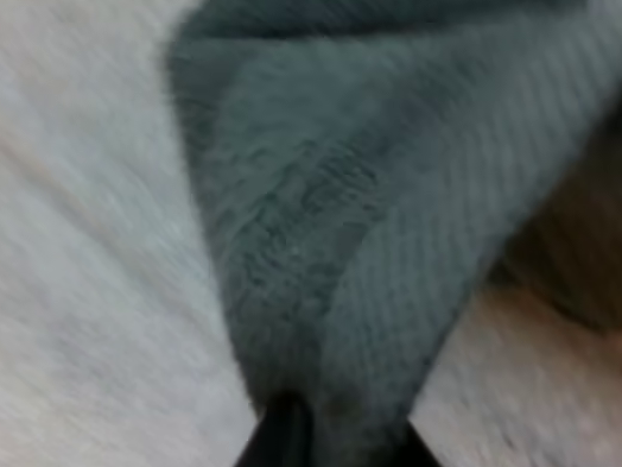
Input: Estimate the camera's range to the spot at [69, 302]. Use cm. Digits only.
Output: 33.2
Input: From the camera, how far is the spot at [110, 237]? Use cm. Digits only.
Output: 32.5
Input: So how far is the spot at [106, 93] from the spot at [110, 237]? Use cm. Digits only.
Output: 6.4
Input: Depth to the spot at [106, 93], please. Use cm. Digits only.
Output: 32.0
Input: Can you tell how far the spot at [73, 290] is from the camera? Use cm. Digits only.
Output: 33.1
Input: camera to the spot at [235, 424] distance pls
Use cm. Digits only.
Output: 31.5
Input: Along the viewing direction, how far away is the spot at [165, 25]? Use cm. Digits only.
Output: 30.8
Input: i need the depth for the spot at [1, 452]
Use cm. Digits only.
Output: 34.2
